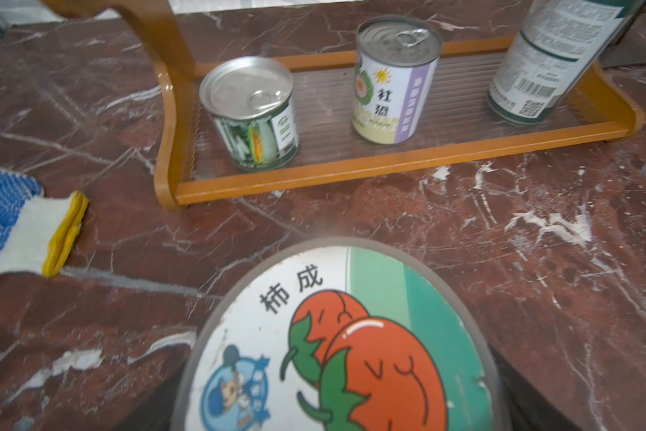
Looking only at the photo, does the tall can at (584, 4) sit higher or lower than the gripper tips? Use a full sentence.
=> The tall can at (584, 4) is higher in the photo.
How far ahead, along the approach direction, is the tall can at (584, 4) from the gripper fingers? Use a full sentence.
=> The approach depth from the fingertips to the tall can at (584, 4) is about 7.2 in.
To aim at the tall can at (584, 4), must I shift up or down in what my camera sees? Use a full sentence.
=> In the gripper's camera frame, the direction toward the tall can at (584, 4) is up.
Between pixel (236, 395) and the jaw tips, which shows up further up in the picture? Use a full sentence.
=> In the picture, the jaw tips appear further up.
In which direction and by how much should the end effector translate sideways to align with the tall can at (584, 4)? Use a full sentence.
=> The sideways correction needed to align the end effector with the tall can at (584, 4) is 7.5 in to the right.
